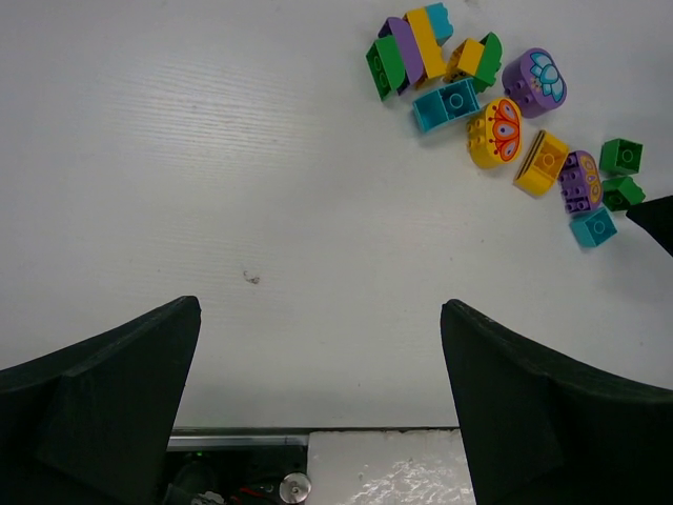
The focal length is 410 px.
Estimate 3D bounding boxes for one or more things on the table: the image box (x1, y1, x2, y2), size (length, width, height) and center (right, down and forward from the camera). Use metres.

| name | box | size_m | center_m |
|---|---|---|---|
| green toy block | [366, 35, 406, 100] | [0.048, 0.020, 0.032] | [0.047, -0.170, 0.385] |
| blue toy block | [413, 78, 481, 134] | [0.050, 0.032, 0.043] | [0.100, -0.136, 0.391] |
| green toy block | [474, 33, 503, 94] | [0.050, 0.022, 0.032] | [0.142, -0.182, 0.405] |
| yellow toy block | [467, 98, 523, 169] | [0.064, 0.044, 0.031] | [0.151, -0.115, 0.407] |
| purple toy block | [502, 48, 567, 118] | [0.060, 0.046, 0.031] | [0.195, -0.167, 0.416] |
| purple toy block | [558, 150, 603, 215] | [0.061, 0.028, 0.031] | [0.248, -0.073, 0.427] |
| yellow toy block | [514, 130, 569, 196] | [0.058, 0.041, 0.022] | [0.208, -0.088, 0.423] |
| green toy block | [599, 139, 643, 176] | [0.035, 0.033, 0.024] | [0.304, -0.100, 0.442] |

